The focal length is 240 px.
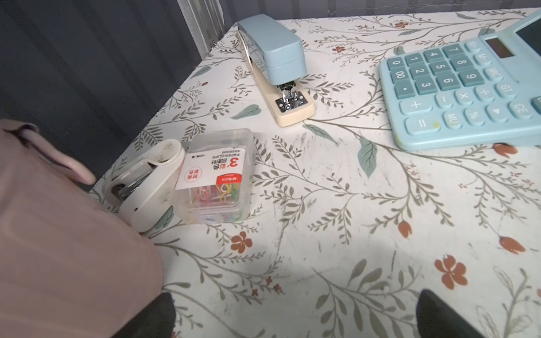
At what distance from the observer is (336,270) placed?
0.473 ft

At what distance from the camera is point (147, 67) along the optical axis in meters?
0.354

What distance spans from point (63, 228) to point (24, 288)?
0.86 inches

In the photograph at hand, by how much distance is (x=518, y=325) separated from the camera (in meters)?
0.108

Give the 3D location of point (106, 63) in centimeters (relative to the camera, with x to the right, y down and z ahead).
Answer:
(-18.9, -11.6, 30.2)

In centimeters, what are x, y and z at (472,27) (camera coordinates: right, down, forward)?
(24.1, -15.8, 26.5)

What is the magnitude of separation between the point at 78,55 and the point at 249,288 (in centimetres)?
28.9

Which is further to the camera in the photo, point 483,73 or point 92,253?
point 483,73

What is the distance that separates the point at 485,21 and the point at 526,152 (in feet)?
0.666

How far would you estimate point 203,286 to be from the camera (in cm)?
15.9

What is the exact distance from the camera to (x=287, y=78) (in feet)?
0.657

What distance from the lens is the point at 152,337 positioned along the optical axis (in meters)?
0.086

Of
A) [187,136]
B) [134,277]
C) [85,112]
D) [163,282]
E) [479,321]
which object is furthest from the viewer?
[85,112]

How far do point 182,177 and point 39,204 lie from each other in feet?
0.276

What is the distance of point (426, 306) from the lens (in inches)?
3.29

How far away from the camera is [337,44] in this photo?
304 mm

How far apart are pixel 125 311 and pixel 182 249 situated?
0.155 feet

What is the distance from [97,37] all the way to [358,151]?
0.308m

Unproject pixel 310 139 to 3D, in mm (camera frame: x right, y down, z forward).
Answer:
(36, -24, 214)

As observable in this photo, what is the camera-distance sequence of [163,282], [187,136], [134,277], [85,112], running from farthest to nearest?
[85,112]
[187,136]
[163,282]
[134,277]

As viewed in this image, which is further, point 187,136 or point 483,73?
point 187,136

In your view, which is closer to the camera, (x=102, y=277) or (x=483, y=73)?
(x=102, y=277)

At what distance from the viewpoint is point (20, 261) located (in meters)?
0.095
